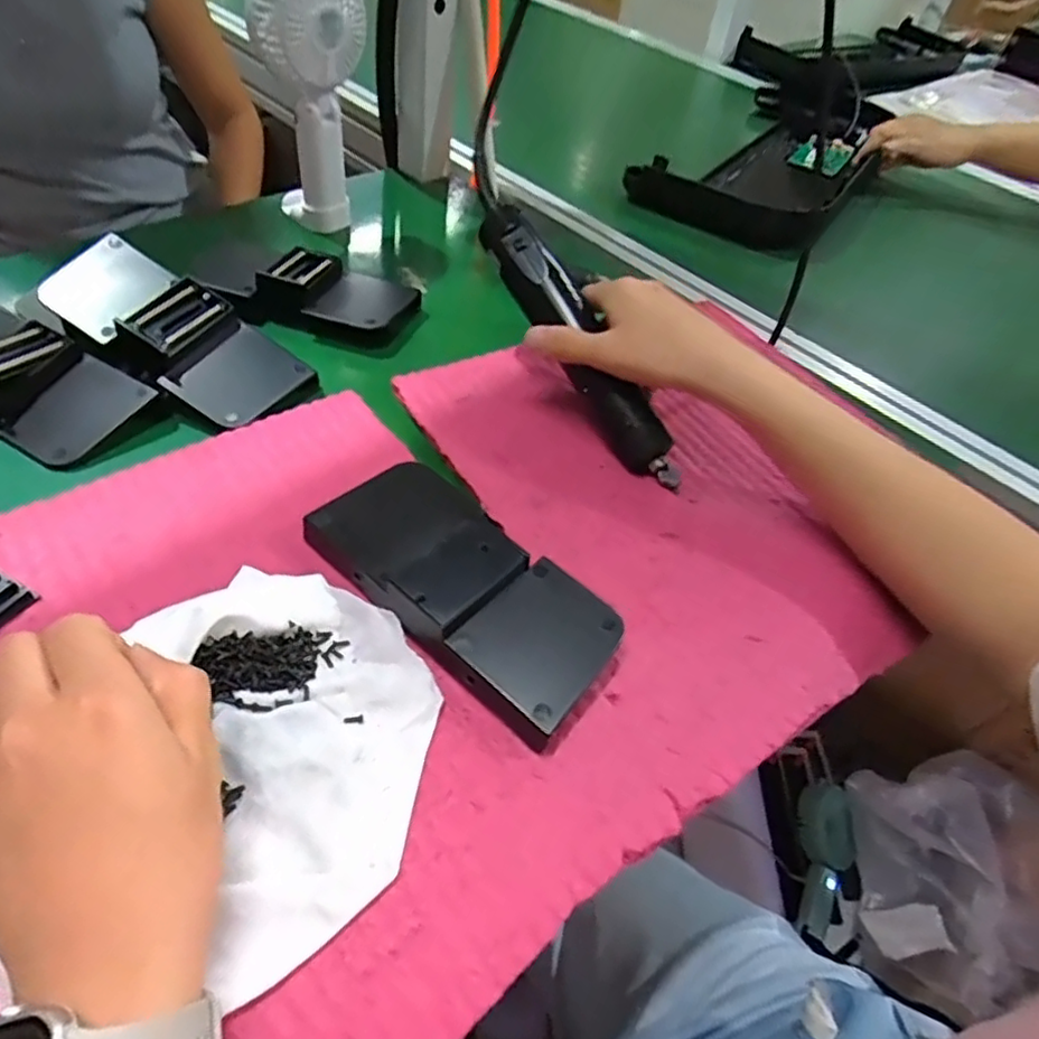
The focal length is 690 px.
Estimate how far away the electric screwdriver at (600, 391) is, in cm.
44.4
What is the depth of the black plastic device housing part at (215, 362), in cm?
43.6
